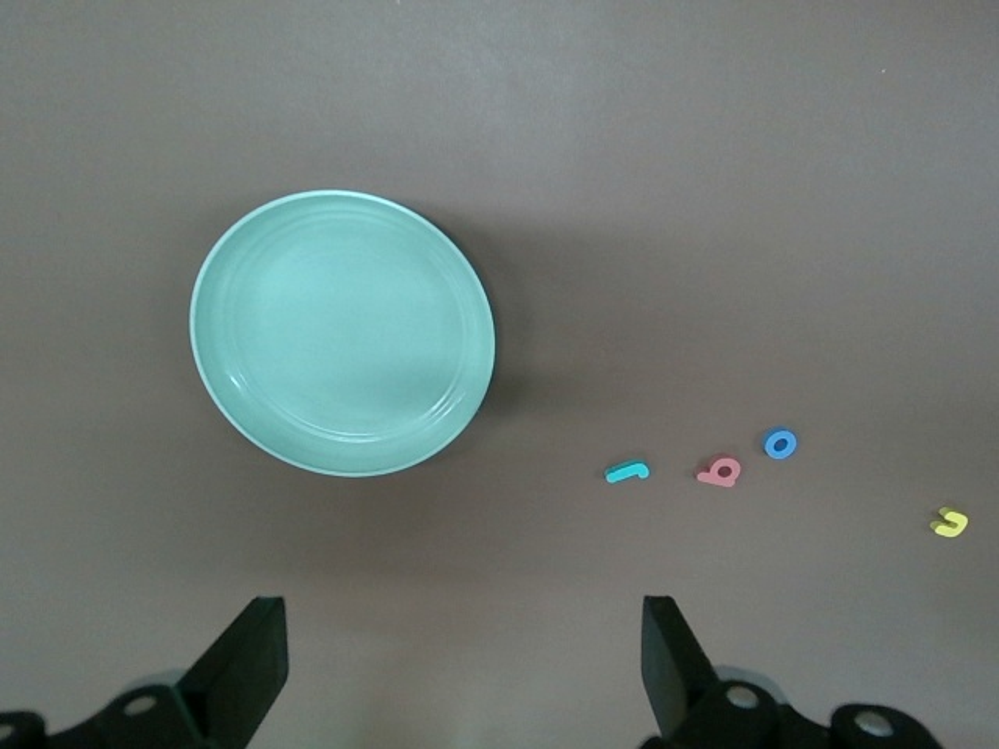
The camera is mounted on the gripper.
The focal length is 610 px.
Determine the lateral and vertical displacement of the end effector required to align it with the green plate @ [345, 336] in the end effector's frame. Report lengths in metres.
0.100 left, 0.071 up
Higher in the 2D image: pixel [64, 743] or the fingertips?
the fingertips
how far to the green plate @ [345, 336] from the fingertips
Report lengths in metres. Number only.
0.288
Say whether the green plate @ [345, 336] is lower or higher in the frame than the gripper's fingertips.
higher
